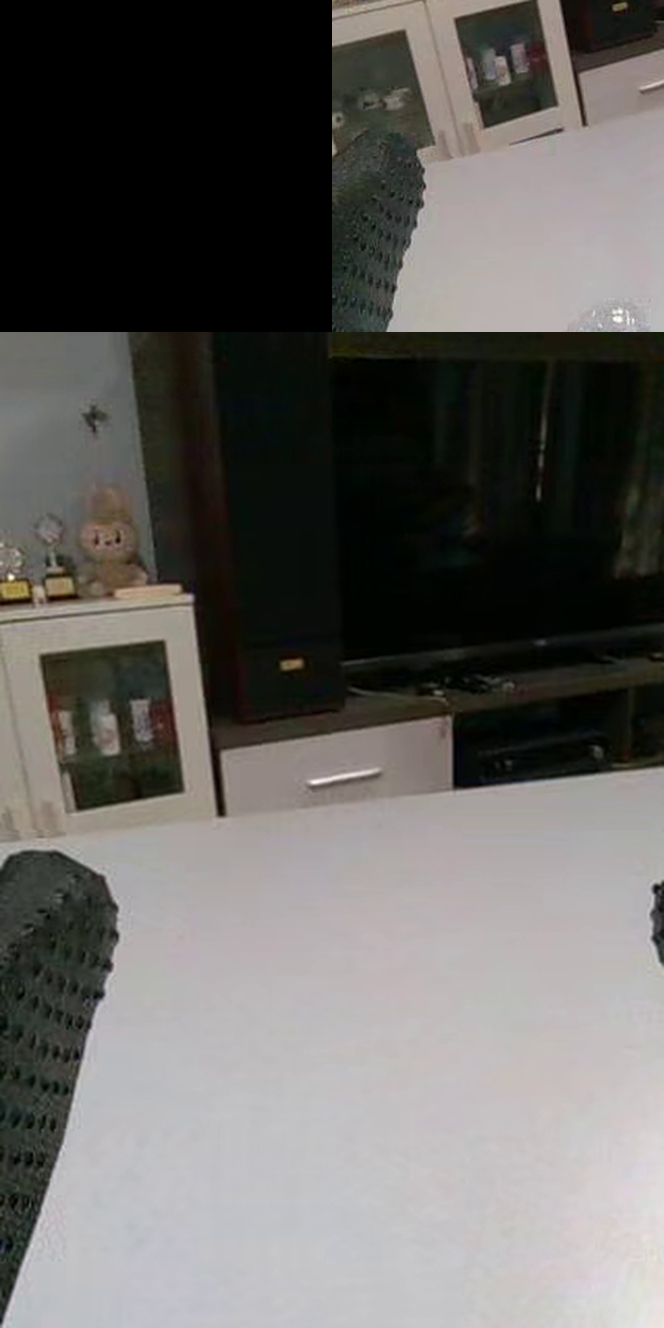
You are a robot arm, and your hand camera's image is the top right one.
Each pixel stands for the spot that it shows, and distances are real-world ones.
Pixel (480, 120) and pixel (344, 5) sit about 0.41 meters from each other.
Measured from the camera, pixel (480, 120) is 1.39 meters away.
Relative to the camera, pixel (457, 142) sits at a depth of 1.38 meters.
